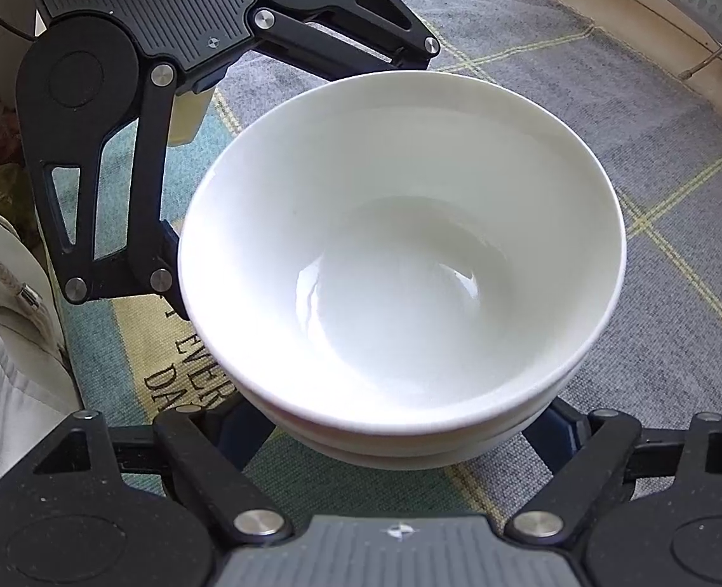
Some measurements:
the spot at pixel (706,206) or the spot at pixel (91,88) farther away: The spot at pixel (706,206).
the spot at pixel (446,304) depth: 13.3 centimetres.
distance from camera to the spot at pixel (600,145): 24.0 centimetres.
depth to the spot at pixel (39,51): 10.5 centimetres.
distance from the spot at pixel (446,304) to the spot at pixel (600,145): 17.9 centimetres.
